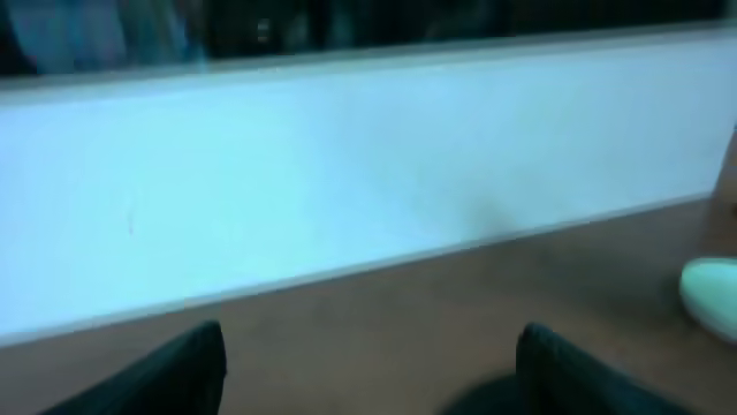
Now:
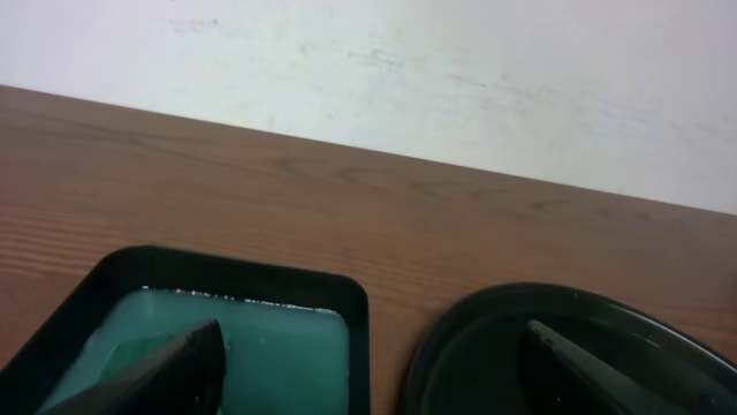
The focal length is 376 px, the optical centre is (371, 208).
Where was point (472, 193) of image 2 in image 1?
[429, 277]
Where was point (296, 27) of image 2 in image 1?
[239, 197]
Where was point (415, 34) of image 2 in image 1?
[337, 168]
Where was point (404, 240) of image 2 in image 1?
[381, 357]
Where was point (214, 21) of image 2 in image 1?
[171, 216]
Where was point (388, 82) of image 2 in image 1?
[330, 209]
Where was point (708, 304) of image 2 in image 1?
[640, 319]
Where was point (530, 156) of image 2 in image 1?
[469, 220]
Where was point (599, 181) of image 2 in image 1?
[534, 217]
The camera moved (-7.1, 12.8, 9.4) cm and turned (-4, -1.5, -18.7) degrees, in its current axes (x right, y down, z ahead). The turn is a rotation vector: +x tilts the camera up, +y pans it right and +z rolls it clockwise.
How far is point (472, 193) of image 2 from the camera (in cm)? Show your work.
Same point in image 1: (429, 277)
Lens distortion: small
Corrected for the turn = (429, 277) rotated by (4, 1.5, 18.7) degrees = (417, 267)
Parallax in y = 267 - 193 = 74 px
Pixels from centre = 267 - 208 = 59 px
Depth = (focal length * move down - pixels from centre * move ahead) / parallax = (376 * 12.8 - 59 * 9.4) / 74 = (4812.8 - 554.6) / 74 = 4258.2 / 74 = 57.5 cm
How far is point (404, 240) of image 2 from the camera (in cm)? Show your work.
Same point in image 1: (381, 357)
Lens distortion: small
Corrected for the turn = (381, 357) rotated by (4, 1.5, 18.7) degrees = (347, 325)
Parallax in y = 325 - 240 = 85 px
Pixels from centre = 325 - 208 = 117 px
Depth = (focal length * move down - pixels from centre * move ahead) / parallax = (376 * 12.8 - 117 * 9.4) / 85 = (4812.8 - 1099.8) / 85 = 3713 / 85 = 43.7 cm
